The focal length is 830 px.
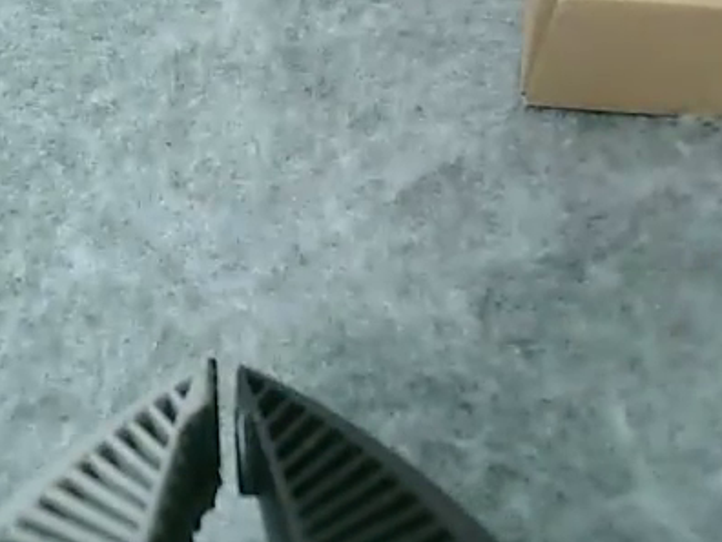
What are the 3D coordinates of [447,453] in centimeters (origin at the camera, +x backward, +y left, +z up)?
(-16.9, -1.7, -3.6)

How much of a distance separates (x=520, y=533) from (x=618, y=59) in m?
0.10

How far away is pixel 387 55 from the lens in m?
0.21

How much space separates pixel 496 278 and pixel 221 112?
0.258ft

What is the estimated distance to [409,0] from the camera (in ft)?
0.71

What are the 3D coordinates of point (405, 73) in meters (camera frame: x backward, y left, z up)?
(-0.207, -0.011, 0.049)

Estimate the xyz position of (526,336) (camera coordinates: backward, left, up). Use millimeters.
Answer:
(-174, -34, -13)

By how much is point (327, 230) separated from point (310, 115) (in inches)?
1.29

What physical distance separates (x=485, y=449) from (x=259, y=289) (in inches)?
2.29

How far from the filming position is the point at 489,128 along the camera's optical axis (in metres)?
0.20

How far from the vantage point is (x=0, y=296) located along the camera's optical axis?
0.18 meters

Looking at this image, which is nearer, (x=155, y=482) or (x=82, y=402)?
(x=155, y=482)

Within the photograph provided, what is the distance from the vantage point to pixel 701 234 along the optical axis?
18.6 cm

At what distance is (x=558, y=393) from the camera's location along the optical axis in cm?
17.1

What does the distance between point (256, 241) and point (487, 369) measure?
0.190ft

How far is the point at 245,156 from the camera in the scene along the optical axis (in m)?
0.20

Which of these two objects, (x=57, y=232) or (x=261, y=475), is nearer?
(x=261, y=475)

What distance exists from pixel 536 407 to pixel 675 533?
0.03m

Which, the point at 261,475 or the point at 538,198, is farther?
the point at 538,198

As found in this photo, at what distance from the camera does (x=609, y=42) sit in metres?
0.17

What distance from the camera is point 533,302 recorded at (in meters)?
0.18
